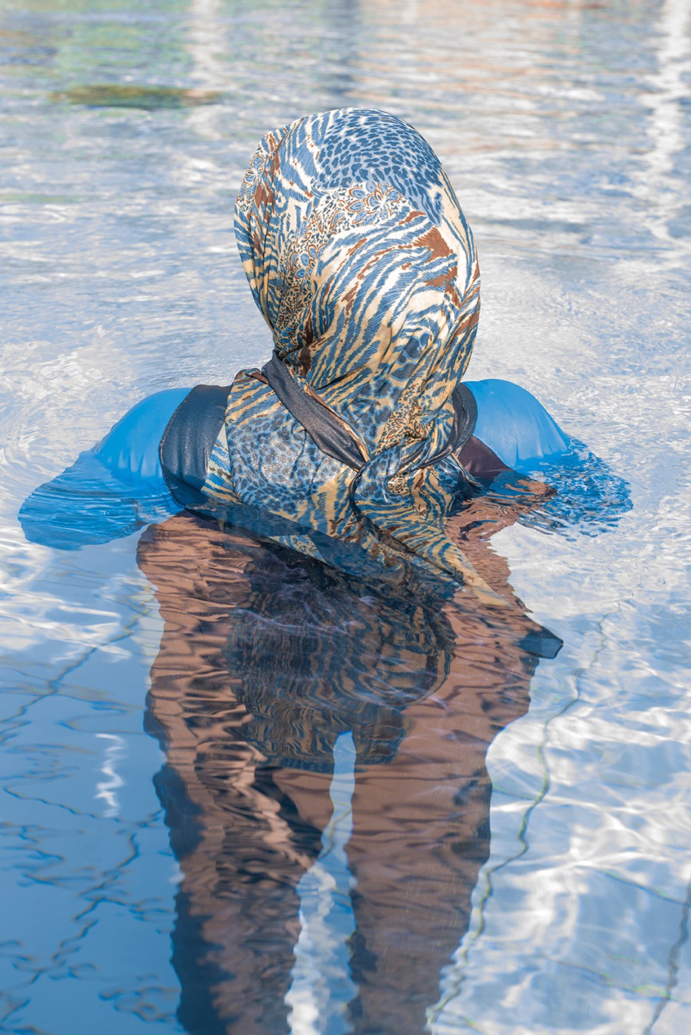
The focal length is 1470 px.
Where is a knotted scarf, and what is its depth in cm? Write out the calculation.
Location: (353, 332)
Edges: (349, 109), (361, 539)
Apparent size = √((361 − 349)² + (539 − 109)²) = 430 px
Physical size ≈ 40.0 cm
Distance from the camera = focal length × physical size ÷ apparent size = 1470 × 40.0 ÷ 430 = 136.7 cm
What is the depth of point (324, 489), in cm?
142.7
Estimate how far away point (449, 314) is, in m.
1.336
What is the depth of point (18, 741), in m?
1.374
